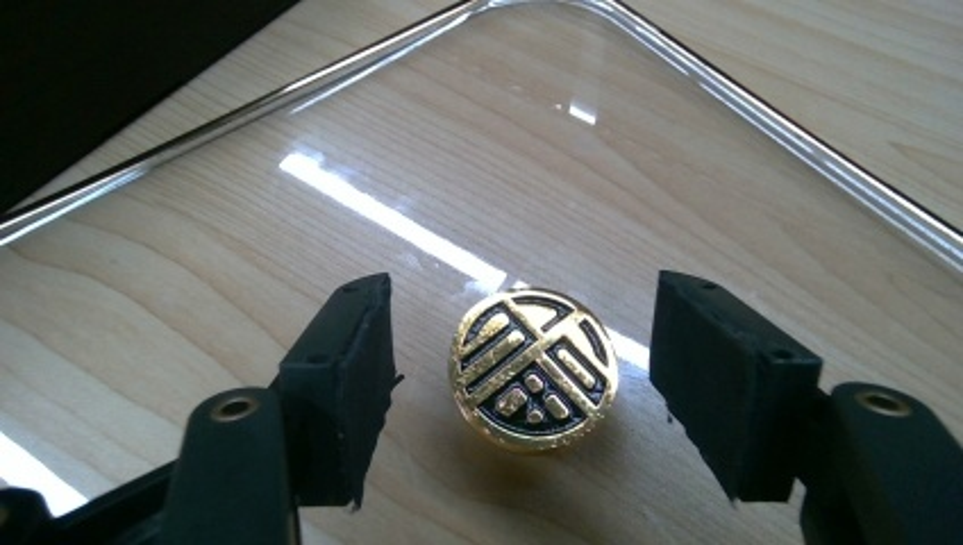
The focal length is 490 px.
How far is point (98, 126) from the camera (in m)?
0.15
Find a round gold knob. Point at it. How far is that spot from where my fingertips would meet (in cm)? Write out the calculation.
Where the fingertips would meet: at (519, 310), depth ≈ 11.2 cm
Round gold knob: at (532, 366), depth ≈ 11.8 cm
Ahead = object depth - fingertip depth = 11.8 - 11.2 = 0.6 cm
Right of the fingertips ≈ 0.4 cm
Down from the fingertips ≈ 1.4 cm
Straight-line distance = sqrt(ahead^2 + right^2 + down^2) = sqrt(0.6^2 + 0.4^2 + 1.4^2) = 1.6 cm
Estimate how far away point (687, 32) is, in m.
0.19
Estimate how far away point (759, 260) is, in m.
0.14
